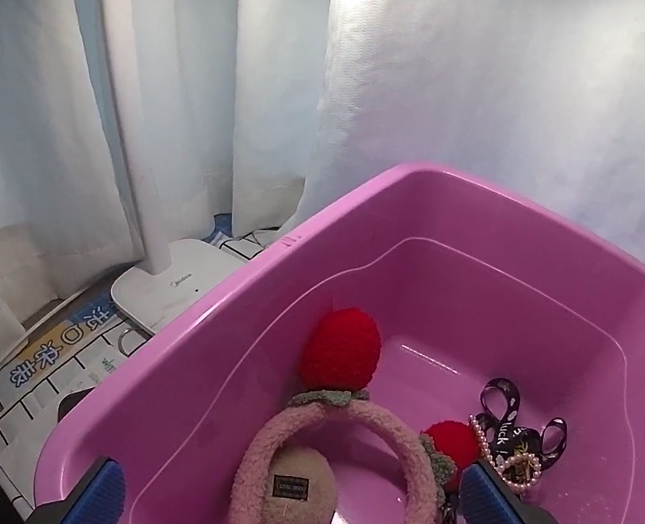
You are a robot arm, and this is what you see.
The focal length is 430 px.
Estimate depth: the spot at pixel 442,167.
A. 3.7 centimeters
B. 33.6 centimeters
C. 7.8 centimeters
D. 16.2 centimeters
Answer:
B
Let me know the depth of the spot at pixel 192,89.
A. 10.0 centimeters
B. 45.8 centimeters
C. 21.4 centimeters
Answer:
B
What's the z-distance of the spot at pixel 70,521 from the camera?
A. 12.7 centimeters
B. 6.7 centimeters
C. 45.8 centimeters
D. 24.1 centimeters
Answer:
B
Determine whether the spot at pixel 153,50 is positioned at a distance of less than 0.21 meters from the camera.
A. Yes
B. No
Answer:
B
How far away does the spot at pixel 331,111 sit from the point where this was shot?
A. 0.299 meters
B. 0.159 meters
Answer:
A
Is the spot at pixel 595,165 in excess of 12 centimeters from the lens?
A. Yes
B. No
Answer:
A
